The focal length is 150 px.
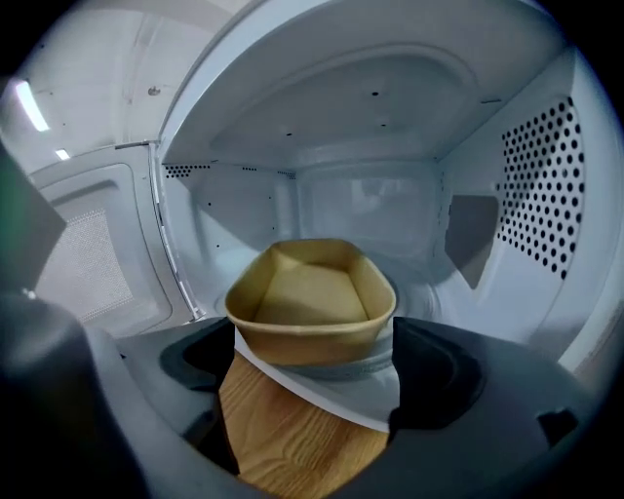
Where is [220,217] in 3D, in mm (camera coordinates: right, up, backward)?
(-132, 43, -196)

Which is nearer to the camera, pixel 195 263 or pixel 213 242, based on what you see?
pixel 195 263

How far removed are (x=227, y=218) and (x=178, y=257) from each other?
0.298 feet

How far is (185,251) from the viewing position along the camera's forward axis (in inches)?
5.97

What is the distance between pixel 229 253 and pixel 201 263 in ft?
0.161

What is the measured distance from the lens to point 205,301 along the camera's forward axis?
0.573ft

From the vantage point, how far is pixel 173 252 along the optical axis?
13.9 cm

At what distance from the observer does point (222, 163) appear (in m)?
0.177

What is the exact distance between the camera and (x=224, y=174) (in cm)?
18.6

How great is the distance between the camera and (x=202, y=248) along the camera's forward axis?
0.173m

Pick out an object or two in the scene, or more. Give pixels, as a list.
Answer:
- container (309, 291)

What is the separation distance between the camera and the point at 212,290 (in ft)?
0.603

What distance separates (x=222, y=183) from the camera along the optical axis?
188mm

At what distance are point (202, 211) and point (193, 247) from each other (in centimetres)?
4.9

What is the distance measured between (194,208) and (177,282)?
9.7cm

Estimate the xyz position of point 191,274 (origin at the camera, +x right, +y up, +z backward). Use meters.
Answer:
(-0.155, -0.036, -0.160)
